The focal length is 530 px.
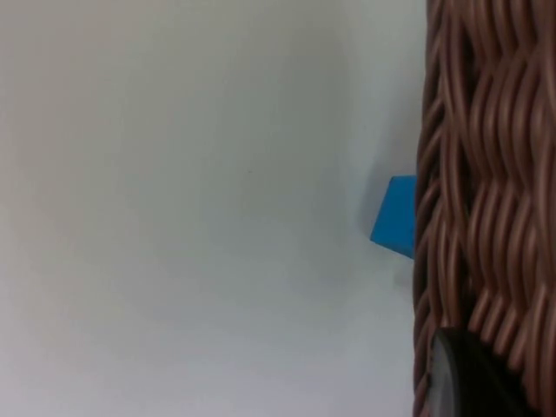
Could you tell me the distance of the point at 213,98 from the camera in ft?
1.094

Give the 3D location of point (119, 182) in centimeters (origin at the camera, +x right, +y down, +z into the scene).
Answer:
(-9.5, -2.1, 31.3)

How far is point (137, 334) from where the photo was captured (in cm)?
32.1

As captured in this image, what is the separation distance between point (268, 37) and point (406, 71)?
0.354 ft

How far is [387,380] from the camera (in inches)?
15.55

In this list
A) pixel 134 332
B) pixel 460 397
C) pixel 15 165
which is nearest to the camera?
pixel 460 397

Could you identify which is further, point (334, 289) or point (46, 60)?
point (334, 289)

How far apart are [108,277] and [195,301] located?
55 mm

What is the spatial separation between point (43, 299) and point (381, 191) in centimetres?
23.2

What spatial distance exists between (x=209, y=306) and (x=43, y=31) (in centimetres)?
18.5

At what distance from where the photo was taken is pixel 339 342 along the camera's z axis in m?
0.377

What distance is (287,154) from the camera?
35.5 centimetres

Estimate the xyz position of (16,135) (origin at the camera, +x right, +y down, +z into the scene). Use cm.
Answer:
(-14.3, -4.5, 29.1)

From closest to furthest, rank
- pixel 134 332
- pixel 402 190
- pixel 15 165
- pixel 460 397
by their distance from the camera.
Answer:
pixel 460 397
pixel 15 165
pixel 134 332
pixel 402 190

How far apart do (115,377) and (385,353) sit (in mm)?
190

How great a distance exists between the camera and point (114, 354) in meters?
0.316

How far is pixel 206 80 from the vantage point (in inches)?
13.03

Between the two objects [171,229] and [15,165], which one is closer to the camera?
[15,165]

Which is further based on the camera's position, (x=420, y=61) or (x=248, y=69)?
(x=420, y=61)

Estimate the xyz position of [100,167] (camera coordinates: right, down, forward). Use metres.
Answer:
(-0.104, -0.029, 0.309)

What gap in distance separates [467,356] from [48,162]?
0.829ft

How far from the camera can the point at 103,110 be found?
12.14 inches

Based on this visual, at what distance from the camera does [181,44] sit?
32.4 cm
